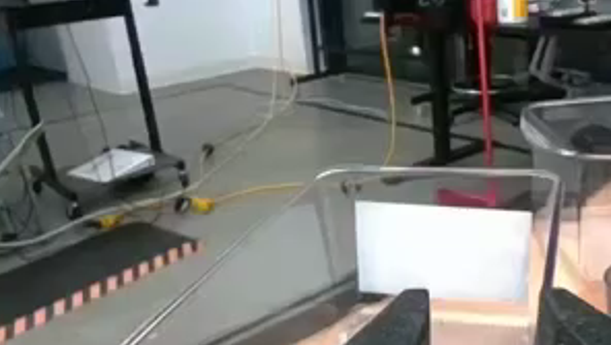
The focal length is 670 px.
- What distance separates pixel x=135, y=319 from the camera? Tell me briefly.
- The picture puts pixel x=135, y=319 at a depth of 7.2 feet.
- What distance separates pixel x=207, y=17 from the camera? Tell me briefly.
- The picture puts pixel x=207, y=17 at a depth of 15.3 feet.
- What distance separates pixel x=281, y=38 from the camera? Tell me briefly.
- The picture puts pixel x=281, y=38 at a depth of 15.9 feet.
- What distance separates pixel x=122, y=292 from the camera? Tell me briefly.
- The picture puts pixel x=122, y=292 at a depth of 7.8 feet.
